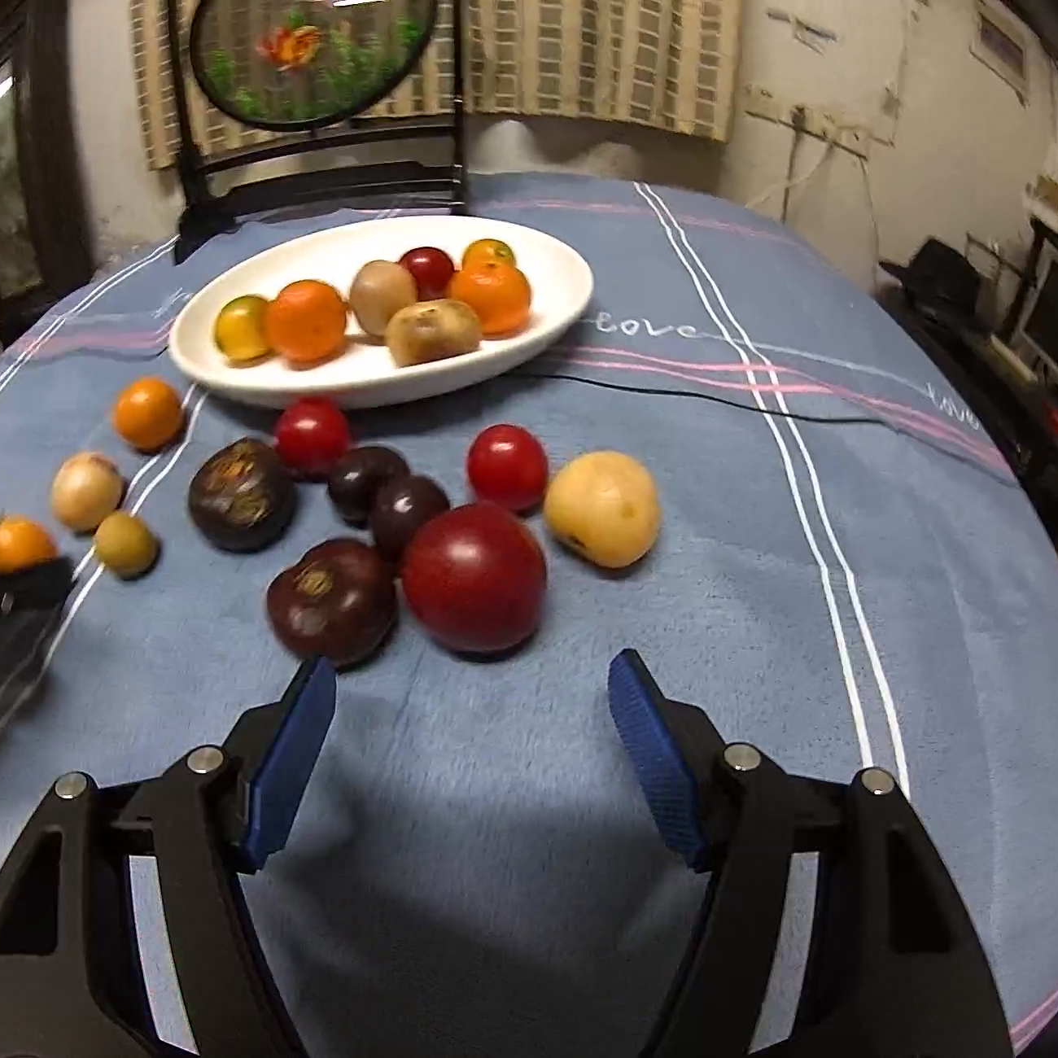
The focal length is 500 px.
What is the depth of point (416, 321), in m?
0.21
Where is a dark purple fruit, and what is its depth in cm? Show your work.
Location: (366, 468)
Endpoints: (336, 510), (388, 449)
Size in pixels = √((388 - 336)² + (510 - 449)²) = 80 px
Actual size ≈ 2.9 cm
Depth = focal length · actual size / size in pixels = 500 · 2.9 / 80 = 18.1 cm
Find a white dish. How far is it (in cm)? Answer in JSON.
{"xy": [556, 281], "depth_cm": 27.9}
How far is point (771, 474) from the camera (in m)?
0.19
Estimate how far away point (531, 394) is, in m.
0.23
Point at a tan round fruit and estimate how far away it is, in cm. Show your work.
Location: (601, 504)
Endpoints: (557, 474), (655, 539)
Size in pixels = √((655 - 557)² + (539 - 474)²) = 118 px
Actual size ≈ 3.8 cm
Depth = focal length · actual size / size in pixels = 500 · 3.8 / 118 = 16.1 cm
